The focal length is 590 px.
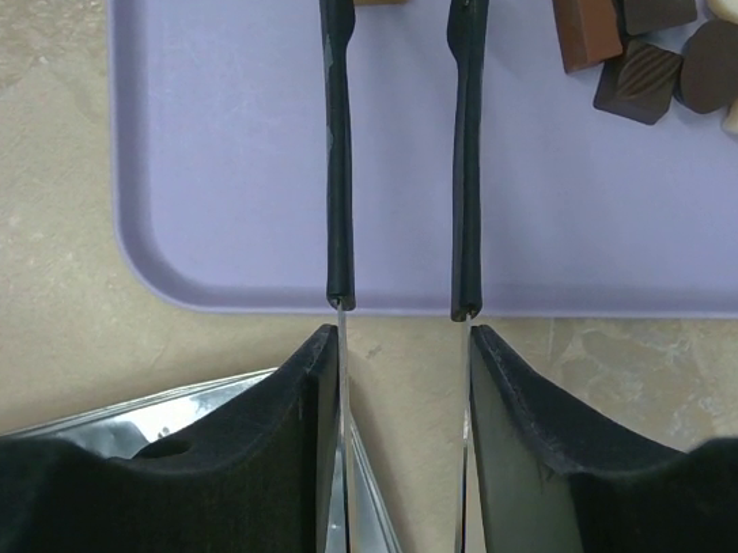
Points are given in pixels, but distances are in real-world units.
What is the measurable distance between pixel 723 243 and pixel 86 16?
0.27 m

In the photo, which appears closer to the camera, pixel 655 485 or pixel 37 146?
pixel 655 485

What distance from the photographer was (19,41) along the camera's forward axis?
0.741ft

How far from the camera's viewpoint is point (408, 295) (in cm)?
23.8

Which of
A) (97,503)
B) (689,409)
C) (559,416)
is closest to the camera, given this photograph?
(97,503)

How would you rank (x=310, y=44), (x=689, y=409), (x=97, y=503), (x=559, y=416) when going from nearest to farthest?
(x=97, y=503) < (x=559, y=416) < (x=310, y=44) < (x=689, y=409)

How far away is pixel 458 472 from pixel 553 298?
0.09 meters

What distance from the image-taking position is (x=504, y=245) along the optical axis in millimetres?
236

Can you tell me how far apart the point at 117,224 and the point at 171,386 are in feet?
0.22

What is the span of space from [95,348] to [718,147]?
0.27 metres

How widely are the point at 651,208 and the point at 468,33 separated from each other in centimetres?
12.5

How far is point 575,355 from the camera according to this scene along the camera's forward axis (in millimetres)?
246

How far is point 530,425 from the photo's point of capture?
0.08m

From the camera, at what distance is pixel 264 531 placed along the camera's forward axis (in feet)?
0.21

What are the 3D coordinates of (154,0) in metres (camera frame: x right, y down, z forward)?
(-0.079, -0.102, 0.222)

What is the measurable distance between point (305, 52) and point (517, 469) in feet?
0.63

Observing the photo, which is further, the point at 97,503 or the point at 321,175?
the point at 321,175

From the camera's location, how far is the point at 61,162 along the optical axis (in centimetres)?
23.2

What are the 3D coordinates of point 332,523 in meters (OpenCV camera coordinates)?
(-0.015, 0.104, 0.250)

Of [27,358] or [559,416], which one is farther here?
[27,358]

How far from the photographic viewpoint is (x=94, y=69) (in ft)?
0.75

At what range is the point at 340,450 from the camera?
244 millimetres

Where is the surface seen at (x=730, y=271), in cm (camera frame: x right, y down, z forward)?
(15.3, -0.2, 23.8)
